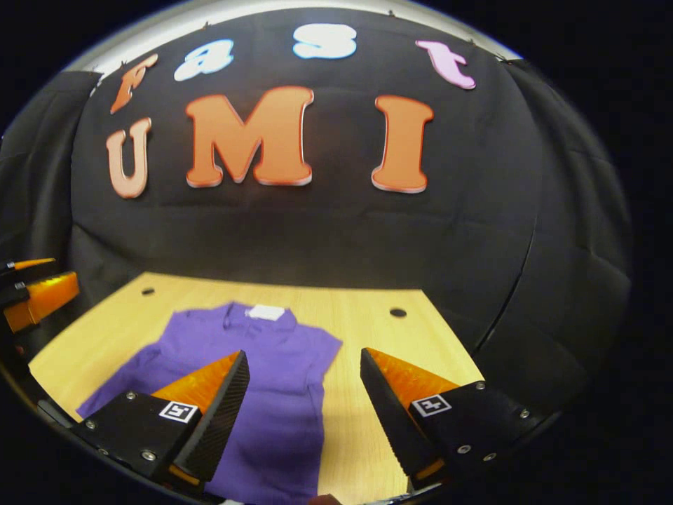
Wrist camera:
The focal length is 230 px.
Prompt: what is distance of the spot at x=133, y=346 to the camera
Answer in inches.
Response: I'd estimate 12.3 inches.

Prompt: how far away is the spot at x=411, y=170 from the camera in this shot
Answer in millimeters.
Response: Around 539 millimeters.

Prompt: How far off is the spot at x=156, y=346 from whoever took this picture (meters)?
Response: It's about 0.326 meters away.

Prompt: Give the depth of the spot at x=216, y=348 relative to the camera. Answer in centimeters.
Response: Close to 38.2 centimeters.

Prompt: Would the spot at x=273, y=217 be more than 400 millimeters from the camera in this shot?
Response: yes

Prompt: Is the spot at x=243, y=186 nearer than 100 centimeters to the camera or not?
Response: yes

